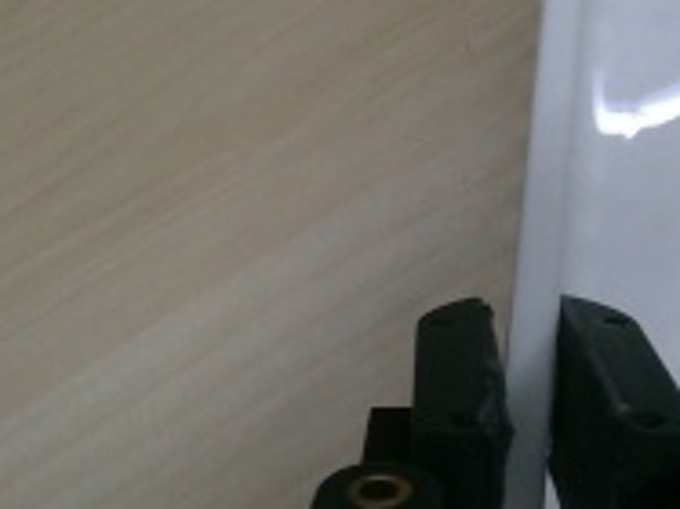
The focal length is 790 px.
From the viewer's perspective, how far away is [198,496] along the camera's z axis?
168 millimetres

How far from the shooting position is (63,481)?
0.17 m

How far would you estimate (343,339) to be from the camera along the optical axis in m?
0.18

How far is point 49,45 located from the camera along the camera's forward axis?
22.8cm

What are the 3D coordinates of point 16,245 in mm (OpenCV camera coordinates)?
(-77, -2, 202)

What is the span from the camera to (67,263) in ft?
0.65

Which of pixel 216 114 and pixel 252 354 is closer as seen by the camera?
pixel 252 354

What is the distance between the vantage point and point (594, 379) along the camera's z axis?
82 mm

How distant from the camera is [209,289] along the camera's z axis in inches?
7.41

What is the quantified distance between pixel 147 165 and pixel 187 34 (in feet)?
0.13

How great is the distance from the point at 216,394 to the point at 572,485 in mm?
106

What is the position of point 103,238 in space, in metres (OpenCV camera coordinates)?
(-0.056, -0.003, 0.199)

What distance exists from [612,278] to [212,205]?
0.317 ft

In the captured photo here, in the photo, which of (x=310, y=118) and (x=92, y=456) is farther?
(x=310, y=118)

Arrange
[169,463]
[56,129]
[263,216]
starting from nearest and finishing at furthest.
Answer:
[169,463] → [263,216] → [56,129]

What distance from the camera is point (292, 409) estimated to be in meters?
0.17

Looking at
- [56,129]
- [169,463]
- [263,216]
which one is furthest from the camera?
[56,129]

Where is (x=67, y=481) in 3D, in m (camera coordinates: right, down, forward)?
(-0.058, 0.049, 0.174)

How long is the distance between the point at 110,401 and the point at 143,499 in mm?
24

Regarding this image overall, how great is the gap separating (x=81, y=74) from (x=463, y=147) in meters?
0.10

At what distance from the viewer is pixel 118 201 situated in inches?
7.98

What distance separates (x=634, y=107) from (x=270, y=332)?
10.4 centimetres
